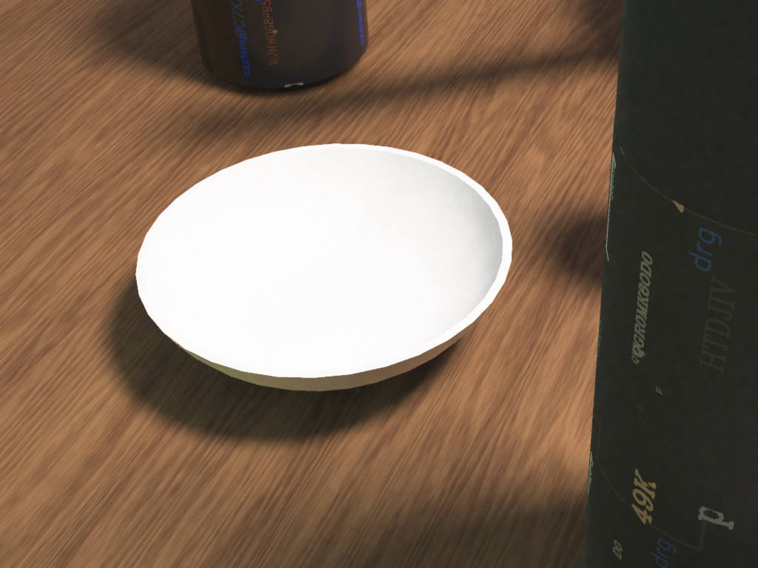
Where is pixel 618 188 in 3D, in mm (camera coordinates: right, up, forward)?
(48, 19, 247)

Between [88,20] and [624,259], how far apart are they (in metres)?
0.441

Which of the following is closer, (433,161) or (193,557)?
(193,557)

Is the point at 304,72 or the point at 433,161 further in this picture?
the point at 304,72

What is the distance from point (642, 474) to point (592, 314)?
0.159m

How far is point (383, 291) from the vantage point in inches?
17.34

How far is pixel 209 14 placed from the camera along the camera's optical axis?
54.0cm

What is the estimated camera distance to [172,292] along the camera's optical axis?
1.388ft

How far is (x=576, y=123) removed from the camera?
0.524m

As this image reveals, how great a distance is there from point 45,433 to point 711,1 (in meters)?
0.274

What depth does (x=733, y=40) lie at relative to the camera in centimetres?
20.0

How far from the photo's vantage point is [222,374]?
418 mm

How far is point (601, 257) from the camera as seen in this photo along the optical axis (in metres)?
0.454

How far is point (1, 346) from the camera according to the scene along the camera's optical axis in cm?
43.6

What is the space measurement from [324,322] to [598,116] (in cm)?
17.2

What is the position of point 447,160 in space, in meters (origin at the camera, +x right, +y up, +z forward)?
(0.028, 0.051, 0.509)

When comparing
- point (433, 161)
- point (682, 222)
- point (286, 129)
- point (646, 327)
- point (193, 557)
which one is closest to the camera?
point (682, 222)

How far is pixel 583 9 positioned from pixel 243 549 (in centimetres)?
35.0

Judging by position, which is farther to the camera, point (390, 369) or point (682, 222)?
point (390, 369)

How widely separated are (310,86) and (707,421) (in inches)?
13.46

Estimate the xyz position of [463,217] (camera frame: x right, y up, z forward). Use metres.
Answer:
(0.030, 0.024, 0.442)

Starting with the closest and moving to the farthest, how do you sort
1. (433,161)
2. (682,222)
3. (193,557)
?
1. (682,222)
2. (193,557)
3. (433,161)

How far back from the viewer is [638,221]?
240mm
